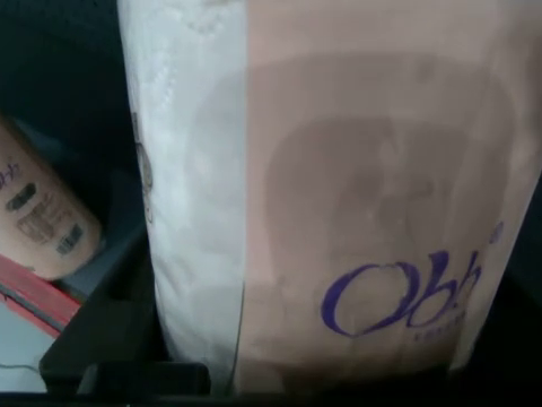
> The standing pack near (x=15, y=193) and point (x=14, y=22): which one is nearer to the camera?
the standing pack near (x=15, y=193)
> Depth to point (x=35, y=336), please. (Unit: millimetres)
1118 mm
> Estimate how far the standing pack near (x=15, y=193) lies from point (x=55, y=161) in the physical scene. (Unit: millimetres)
209 mm
